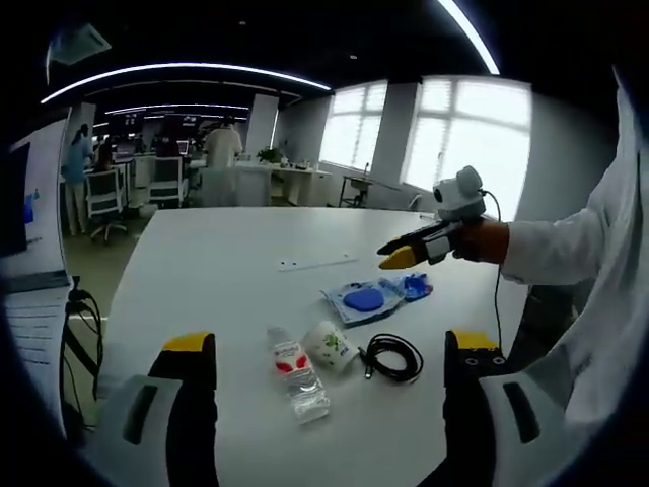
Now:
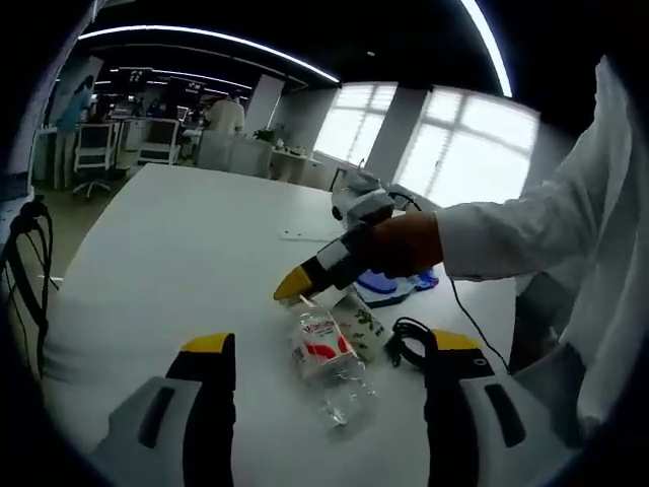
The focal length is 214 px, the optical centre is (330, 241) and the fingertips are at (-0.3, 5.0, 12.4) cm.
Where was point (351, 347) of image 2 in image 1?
[312, 365]
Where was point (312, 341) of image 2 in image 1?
[284, 362]
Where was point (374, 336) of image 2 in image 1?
[339, 356]
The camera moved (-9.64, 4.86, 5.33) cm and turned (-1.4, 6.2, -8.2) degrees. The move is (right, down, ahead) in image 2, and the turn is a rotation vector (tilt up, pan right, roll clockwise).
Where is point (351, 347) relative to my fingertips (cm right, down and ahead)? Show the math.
Match in image 1: (312, 365)
Lens distortion: too large to triangulate
Depth ≈ 19.9 cm
Right of the camera ≈ 2.2 cm
Down from the camera ≈ 10.9 cm
Offset = (right, down, depth) − fingertips = (2.2, 10.9, 19.9) − (-0.3, 5.0, 12.4) = (2.5, 5.9, 7.5) cm
Between the fingers? no
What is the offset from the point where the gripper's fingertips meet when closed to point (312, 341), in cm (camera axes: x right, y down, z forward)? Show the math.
Match in image 1: (284, 362)
Lens distortion: too large to triangulate
Depth ≈ 19.7 cm
Right of the camera ≈ -1.8 cm
Down from the camera ≈ 10.0 cm
Offset = (right, down, depth) − fingertips = (-1.8, 10.0, 19.7) − (-0.3, 5.0, 12.4) = (-1.5, 5.0, 7.3) cm
Between the fingers? no
